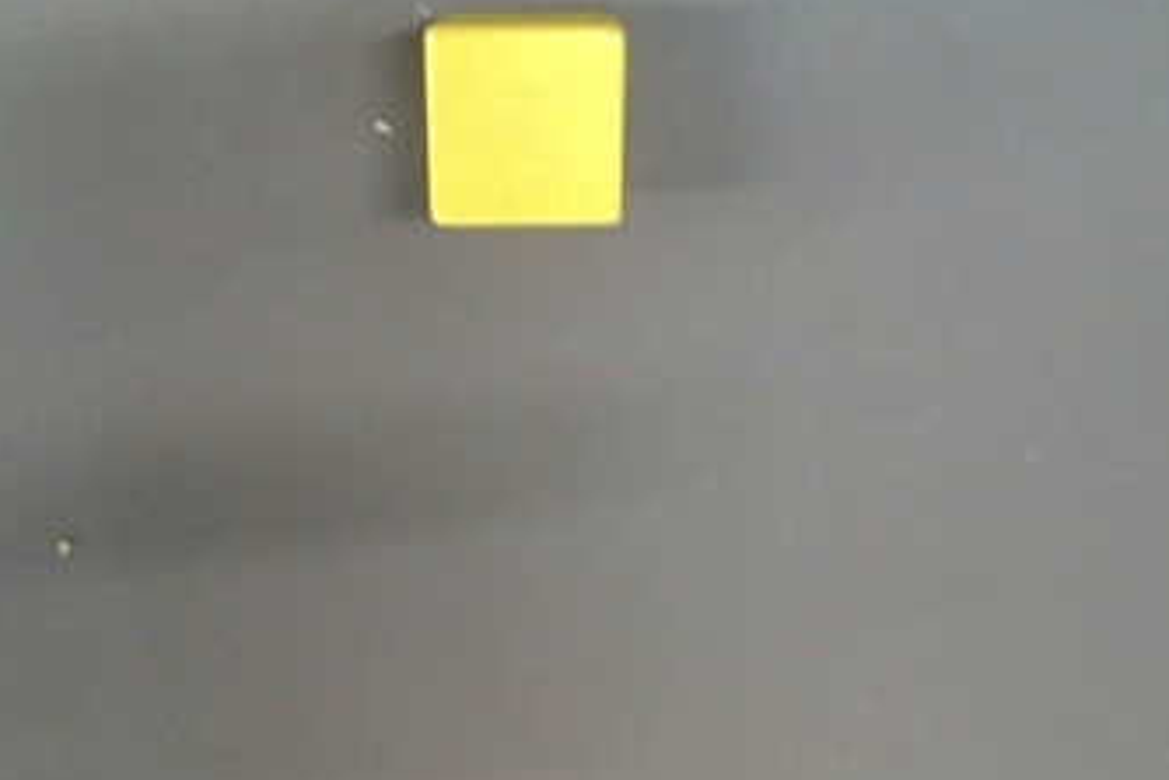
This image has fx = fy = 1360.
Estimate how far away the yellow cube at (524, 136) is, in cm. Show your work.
Physical span: about 5.1 cm
Edge pixels: (524, 15), (524, 225)
Span in the image = 225 - 15 = 210 px
Depth = focal length * physical span / span in the image = 1360 * 5.1 / 210 = 33.0 cm
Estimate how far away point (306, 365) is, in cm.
40.9
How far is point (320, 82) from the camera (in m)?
0.374
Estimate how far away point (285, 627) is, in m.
0.448
